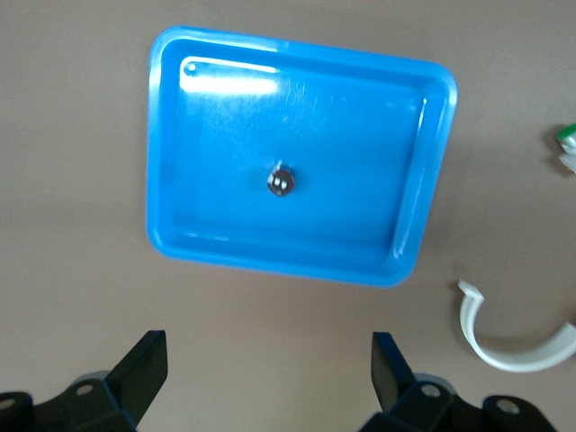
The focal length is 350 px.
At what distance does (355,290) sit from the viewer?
0.475 metres

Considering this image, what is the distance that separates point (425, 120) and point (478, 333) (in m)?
0.312

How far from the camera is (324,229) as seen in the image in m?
0.449

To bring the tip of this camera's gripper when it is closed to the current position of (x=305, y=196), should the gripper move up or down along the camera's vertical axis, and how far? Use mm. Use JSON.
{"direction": "up", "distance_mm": 91}

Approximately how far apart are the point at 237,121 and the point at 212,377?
373 millimetres

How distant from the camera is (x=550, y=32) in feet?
1.245

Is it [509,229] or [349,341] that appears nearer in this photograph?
[509,229]

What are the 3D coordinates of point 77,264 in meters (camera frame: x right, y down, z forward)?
(-0.289, 0.060, 0.470)

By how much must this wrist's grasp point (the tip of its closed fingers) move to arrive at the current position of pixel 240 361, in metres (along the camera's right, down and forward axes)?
(-0.063, 0.146, 0.347)

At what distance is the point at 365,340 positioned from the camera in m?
0.498

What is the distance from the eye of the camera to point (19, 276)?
1.565 feet

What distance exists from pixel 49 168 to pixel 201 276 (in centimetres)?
23.3

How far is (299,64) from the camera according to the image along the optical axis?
38.3cm

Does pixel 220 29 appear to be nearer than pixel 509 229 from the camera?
Yes

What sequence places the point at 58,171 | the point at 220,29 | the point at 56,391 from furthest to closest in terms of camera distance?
the point at 56,391
the point at 58,171
the point at 220,29

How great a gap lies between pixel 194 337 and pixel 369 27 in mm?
458

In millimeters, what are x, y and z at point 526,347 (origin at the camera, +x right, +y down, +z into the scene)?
(340, 184, 498)

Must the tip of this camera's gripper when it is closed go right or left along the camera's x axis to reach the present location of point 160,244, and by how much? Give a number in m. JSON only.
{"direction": "left", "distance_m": 0.150}

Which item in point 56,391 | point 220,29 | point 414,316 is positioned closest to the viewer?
point 220,29

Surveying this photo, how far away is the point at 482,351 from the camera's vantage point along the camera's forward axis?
0.481 m

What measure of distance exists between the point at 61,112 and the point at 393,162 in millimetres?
403

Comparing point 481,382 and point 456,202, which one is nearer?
point 456,202

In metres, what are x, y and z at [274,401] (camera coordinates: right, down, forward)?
(-0.024, 0.279, 0.532)

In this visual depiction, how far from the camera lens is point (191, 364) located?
0.515 metres

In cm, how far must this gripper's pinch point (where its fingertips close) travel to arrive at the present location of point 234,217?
29.6

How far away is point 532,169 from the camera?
16.65 inches

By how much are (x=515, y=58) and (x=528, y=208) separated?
0.594ft
